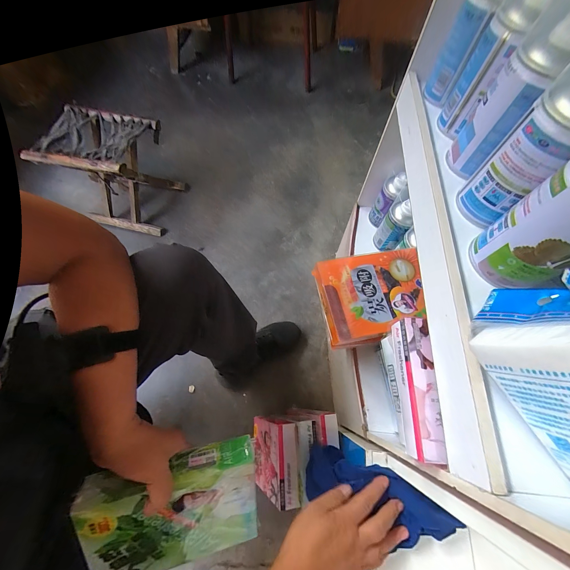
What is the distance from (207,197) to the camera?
932 mm

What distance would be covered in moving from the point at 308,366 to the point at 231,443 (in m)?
0.403

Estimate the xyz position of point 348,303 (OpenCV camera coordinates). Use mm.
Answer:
(97, 29, 376)

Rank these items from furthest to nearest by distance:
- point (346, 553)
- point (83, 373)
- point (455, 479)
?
point (346, 553), point (83, 373), point (455, 479)

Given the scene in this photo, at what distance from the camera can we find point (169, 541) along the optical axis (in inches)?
11.00

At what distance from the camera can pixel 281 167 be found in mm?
998

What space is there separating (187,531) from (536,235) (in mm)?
449

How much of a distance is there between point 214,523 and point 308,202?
33.71 inches

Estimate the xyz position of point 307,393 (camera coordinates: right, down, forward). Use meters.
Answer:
(0.061, 0.290, 0.655)

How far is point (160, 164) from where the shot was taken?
3.828ft

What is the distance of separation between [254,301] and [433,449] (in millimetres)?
585

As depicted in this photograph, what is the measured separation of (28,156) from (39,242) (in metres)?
0.700

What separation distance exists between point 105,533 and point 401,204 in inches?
24.09

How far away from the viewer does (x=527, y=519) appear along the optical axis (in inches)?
5.42

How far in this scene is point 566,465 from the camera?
0.540ft

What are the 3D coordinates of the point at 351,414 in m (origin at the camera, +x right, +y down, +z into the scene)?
(0.143, 0.280, 0.531)

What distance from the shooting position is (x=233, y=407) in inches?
24.84

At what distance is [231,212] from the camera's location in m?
0.912

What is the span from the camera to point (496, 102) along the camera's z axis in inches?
9.06

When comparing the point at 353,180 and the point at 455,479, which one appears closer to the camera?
the point at 455,479

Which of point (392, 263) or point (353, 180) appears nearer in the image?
point (392, 263)

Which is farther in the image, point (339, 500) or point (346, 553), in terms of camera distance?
point (339, 500)

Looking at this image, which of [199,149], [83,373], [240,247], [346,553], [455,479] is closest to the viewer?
[455,479]
